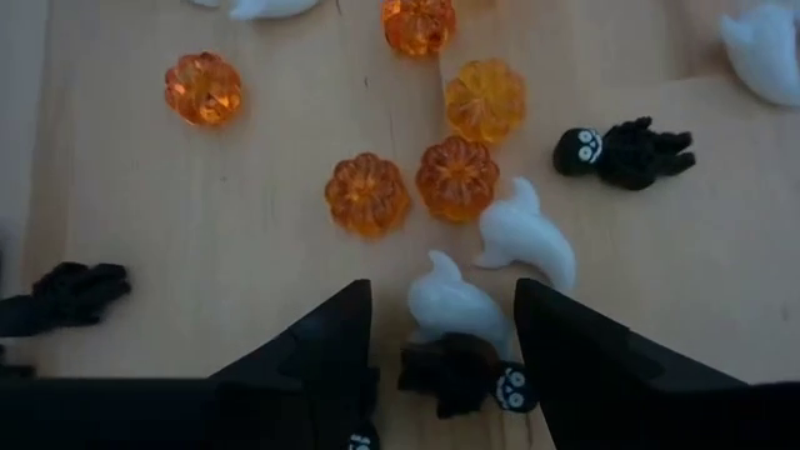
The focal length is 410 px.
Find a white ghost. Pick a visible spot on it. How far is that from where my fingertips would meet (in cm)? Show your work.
Where the fingertips would meet: pixel (441, 296), depth ≈ 10.9 cm
White ghost: pixel (455, 304), depth ≈ 10.5 cm
Ahead = object depth - fingertip depth = 10.5 - 10.9 = -0.4 cm
Right of the fingertips ≈ 0.3 cm
Down from the fingertips ≈ 0.2 cm
Distance = sqrt(ahead^2 + right^2 + down^2) = sqrt((-0.4)^2 + 0.3^2 + 0.2^2) = 0.5 cm
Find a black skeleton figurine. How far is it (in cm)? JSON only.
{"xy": [461, 373], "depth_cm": 10.2}
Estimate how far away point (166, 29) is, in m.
0.141
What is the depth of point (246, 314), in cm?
11.8
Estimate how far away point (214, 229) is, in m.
0.124
